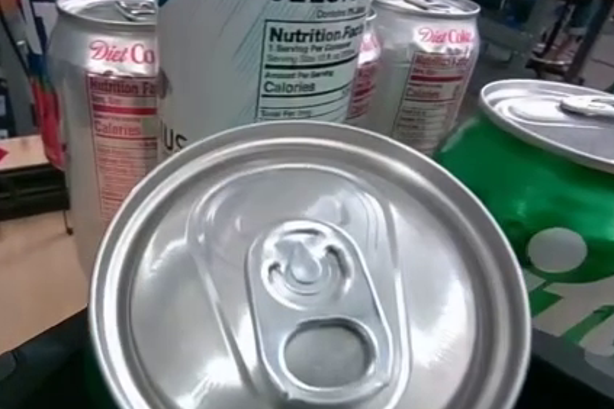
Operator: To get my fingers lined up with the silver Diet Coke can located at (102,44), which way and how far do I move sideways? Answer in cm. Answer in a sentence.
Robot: The arm's lateral step to align the jaws with the silver Diet Coke can located at (102,44) is 5.8 cm left.
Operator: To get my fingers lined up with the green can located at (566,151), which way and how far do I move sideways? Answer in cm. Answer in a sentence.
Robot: The arm's lateral step to align the jaws with the green can located at (566,151) is 5.8 cm right.
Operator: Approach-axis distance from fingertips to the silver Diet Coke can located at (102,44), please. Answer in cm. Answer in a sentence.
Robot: In the pointing direction, the distance still to close between the jaws and the silver Diet Coke can located at (102,44) is 7.0 cm.
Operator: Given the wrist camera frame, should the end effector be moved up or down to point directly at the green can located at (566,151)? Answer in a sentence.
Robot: In the gripper's camera frame, the direction toward the green can located at (566,151) is up.
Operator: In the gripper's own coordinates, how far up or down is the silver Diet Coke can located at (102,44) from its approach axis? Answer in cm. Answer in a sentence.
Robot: The up/down move of the end effector in its own frame that lines it up with the silver Diet Coke can located at (102,44) is 6.0 cm up.
